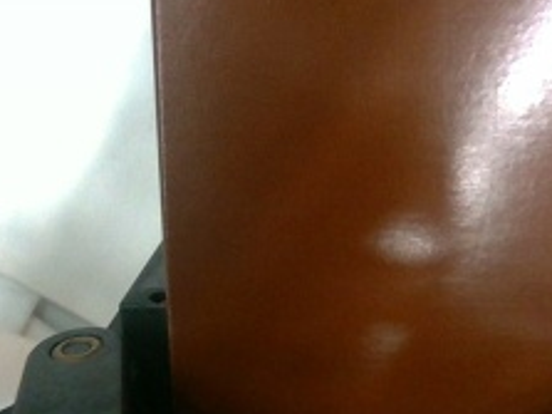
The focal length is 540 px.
The spot at pixel [407, 328] is how far from the spot at pixel [456, 80]?
(1) 18 millimetres
(2) 31 millimetres
-> 2
100 millimetres — is the spot at pixel [45, 137] closer than that to the camera?
(1) No
(2) Yes
-> 1
how far between the spot at pixel [226, 216] and the spot at pixel [303, 268]
Measure in mm.
-> 12 millimetres
